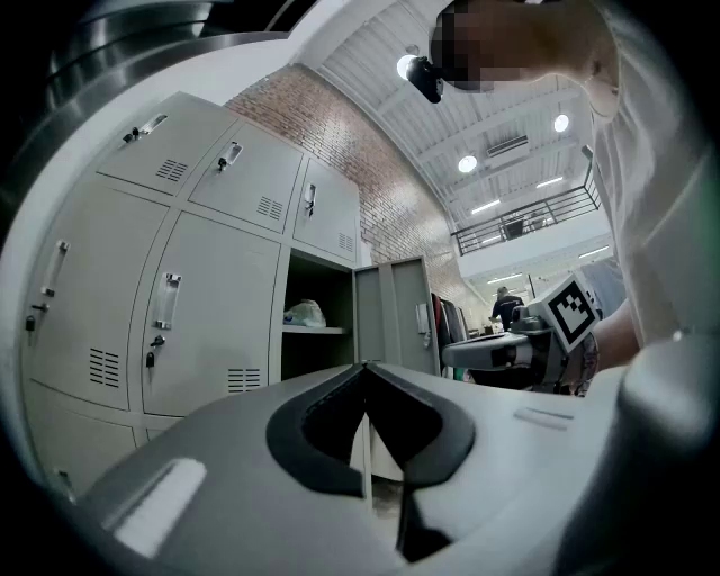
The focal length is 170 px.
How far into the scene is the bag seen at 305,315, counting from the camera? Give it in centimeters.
51.5
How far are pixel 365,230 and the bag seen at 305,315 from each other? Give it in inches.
46.6
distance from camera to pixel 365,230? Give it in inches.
59.4
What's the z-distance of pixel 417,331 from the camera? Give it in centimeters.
47.6
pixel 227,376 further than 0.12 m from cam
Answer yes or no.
yes
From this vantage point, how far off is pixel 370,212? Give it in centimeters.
165.7
